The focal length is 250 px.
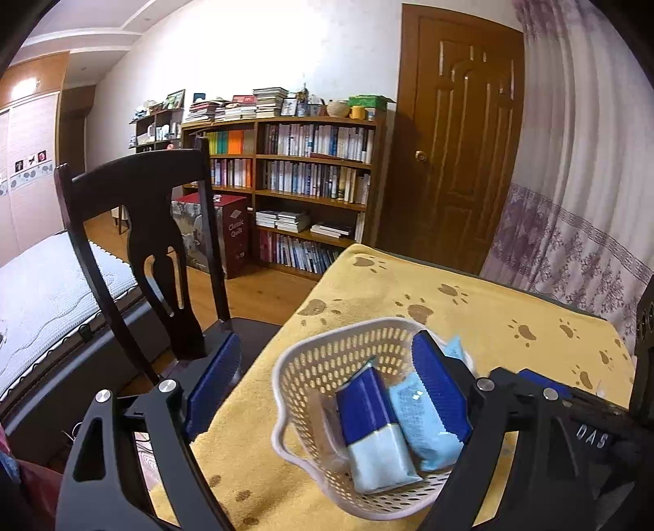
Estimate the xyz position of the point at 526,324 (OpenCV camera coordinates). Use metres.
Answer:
(0.379, 0.106, 0.351)

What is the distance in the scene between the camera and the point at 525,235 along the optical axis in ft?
3.365

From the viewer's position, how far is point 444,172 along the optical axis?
1400mm

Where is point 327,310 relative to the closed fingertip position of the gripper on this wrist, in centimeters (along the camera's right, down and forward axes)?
(0.4, 2.3, 20.5)

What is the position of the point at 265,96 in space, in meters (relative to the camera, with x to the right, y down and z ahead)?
(-0.382, -1.112, 1.333)

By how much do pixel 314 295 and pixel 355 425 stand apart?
225 mm

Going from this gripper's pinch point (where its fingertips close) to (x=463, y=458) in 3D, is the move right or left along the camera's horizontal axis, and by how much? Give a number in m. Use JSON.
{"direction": "right", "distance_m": 0.036}

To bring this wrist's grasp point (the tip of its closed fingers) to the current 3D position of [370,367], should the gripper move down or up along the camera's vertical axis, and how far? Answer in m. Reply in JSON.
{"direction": "down", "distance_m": 0.053}

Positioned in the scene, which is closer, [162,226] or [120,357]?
[162,226]

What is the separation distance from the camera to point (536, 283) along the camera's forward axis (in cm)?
89.7

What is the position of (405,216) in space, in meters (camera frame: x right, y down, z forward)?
(0.546, -0.344, 1.624)

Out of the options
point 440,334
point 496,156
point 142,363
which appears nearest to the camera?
point 440,334

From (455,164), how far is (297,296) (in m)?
1.347

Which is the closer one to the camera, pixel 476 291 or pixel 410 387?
pixel 410 387

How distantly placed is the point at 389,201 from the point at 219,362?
5.490 feet

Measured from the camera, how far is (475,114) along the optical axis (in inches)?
45.34

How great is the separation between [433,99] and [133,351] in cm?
183.9

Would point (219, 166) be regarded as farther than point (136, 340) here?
Yes

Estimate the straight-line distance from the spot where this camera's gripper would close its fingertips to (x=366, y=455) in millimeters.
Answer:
116

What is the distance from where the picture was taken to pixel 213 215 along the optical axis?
623 mm

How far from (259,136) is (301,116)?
12.64 inches

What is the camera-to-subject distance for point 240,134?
160.5 cm

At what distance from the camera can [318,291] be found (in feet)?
1.280

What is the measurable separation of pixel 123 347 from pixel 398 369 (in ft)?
1.787

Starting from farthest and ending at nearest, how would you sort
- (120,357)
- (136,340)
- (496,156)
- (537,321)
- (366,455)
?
(496,156)
(136,340)
(120,357)
(537,321)
(366,455)

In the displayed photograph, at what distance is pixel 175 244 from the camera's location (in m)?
0.528

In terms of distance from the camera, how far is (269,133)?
152.0cm
